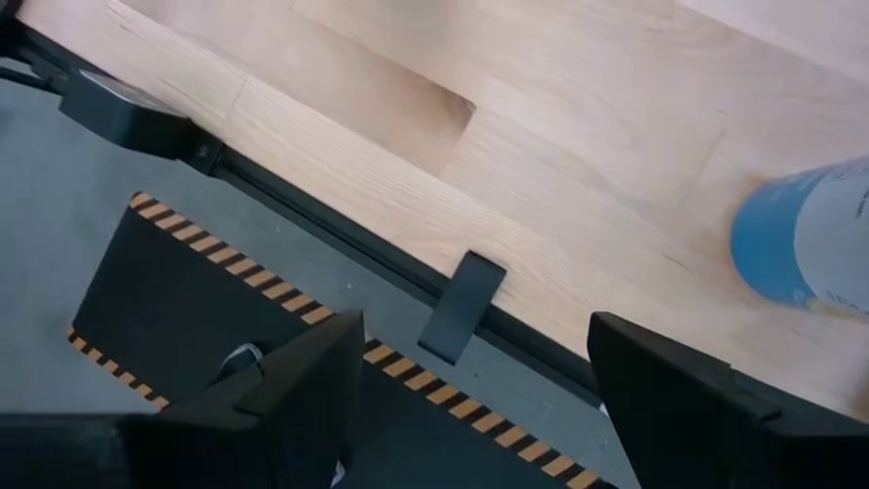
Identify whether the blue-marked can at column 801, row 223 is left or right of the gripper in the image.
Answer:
right
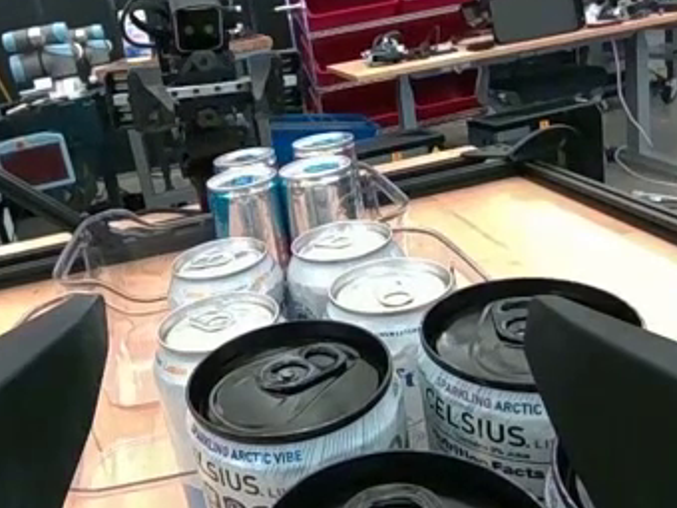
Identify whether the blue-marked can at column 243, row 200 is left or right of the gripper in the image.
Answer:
left
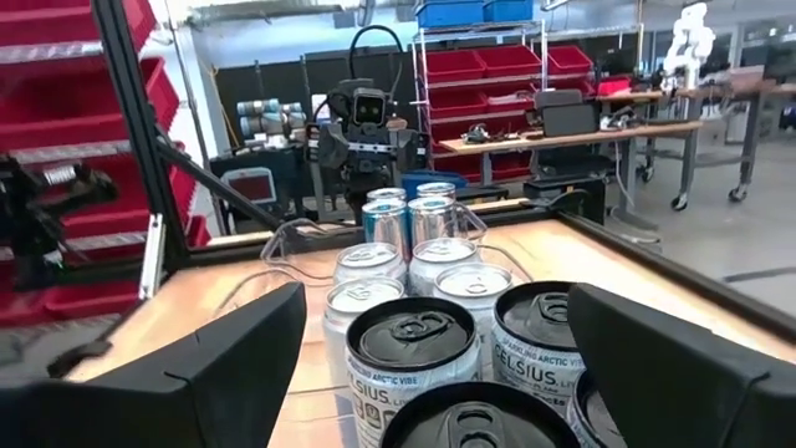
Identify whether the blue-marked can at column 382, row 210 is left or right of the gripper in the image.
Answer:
left
